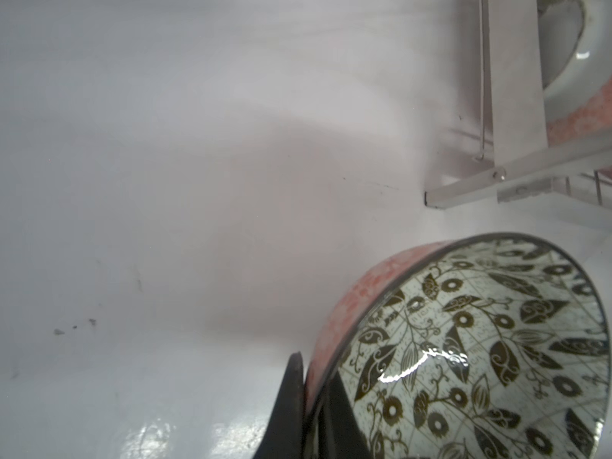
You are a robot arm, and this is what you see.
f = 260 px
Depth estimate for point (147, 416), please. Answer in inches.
roughly 5.2 inches
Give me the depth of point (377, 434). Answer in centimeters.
roughly 11.8 centimeters
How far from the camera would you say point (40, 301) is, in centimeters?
roughly 12.5 centimeters
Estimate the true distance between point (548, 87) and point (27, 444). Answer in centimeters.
roughly 30.8 centimeters
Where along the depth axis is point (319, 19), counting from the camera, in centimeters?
roughly 18.5 centimeters
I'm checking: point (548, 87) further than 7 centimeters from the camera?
yes
